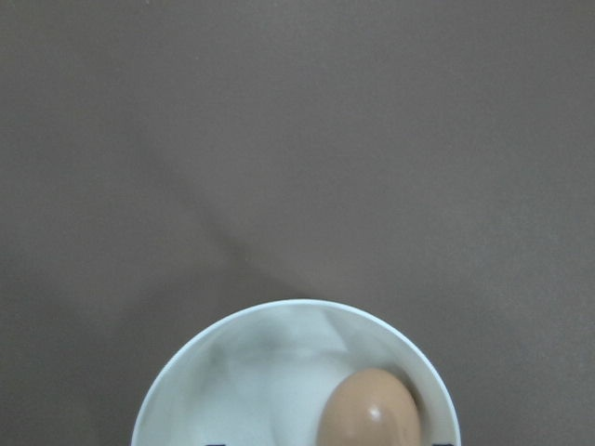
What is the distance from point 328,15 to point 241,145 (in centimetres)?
7.1

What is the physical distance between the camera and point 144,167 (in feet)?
0.637

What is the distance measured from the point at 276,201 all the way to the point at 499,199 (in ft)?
0.350

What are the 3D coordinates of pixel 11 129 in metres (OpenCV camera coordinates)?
(-0.126, -0.042, 0.189)

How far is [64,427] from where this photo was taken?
7.79 inches

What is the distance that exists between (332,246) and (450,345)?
0.076 metres

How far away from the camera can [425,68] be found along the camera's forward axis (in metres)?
0.200

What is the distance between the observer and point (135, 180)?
0.637ft

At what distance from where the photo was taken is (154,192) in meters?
0.195

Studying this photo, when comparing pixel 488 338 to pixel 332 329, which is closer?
pixel 332 329

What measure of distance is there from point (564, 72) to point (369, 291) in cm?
14.0

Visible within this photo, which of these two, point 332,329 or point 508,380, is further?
point 508,380

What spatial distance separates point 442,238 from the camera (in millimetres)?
206

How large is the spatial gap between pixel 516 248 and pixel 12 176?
9.24 inches

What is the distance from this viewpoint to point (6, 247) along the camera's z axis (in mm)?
192

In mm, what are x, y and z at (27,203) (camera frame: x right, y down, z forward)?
(-120, -10, 191)

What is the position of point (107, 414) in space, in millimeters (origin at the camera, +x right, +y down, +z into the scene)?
(-88, 87, 199)

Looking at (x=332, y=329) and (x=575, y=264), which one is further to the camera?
(x=575, y=264)

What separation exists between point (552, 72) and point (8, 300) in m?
0.273

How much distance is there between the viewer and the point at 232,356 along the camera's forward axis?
0.627 ft

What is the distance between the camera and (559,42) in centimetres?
20.5
